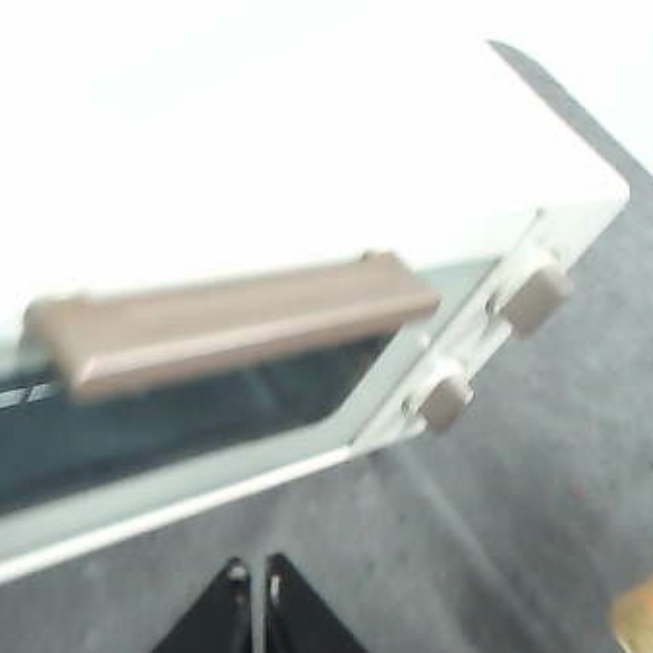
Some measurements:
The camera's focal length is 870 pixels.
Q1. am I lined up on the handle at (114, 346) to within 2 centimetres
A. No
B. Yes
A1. A

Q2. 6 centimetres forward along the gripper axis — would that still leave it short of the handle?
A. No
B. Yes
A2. B

